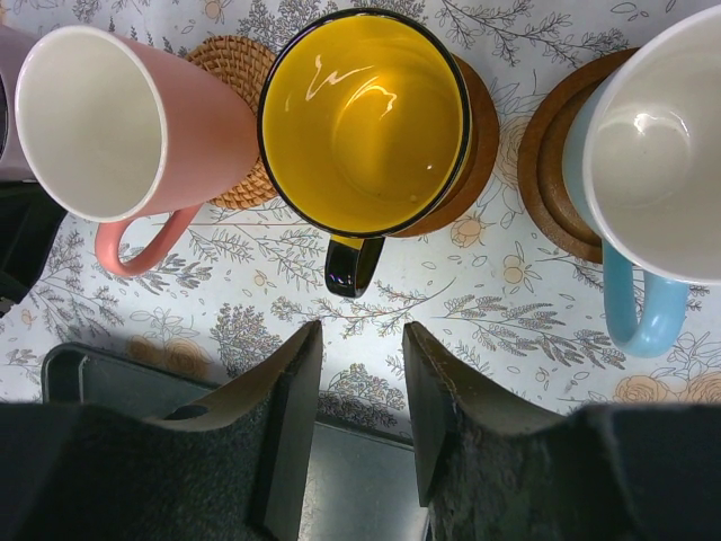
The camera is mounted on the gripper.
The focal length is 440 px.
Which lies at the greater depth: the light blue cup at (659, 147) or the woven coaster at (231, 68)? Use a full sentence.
Seen from the camera, of the light blue cup at (659, 147) and the woven coaster at (231, 68) the further one is the woven coaster.
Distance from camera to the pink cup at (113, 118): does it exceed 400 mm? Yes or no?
no
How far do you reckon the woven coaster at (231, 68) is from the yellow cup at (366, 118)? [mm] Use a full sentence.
The real-world distance between the woven coaster at (231, 68) and the yellow cup at (366, 118) is approximately 96 mm.
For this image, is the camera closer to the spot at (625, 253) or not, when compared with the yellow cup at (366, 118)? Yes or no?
yes
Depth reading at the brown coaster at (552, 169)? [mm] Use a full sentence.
The camera is separated from the brown coaster at (552, 169) by 234 mm.
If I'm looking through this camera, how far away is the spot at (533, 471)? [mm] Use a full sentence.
From the viewpoint of this photo, the spot at (533, 471) is 43 mm away.
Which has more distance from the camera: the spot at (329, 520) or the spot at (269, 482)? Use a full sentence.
Of the spot at (269, 482) and the spot at (329, 520), the one with the larger depth is the spot at (329, 520).
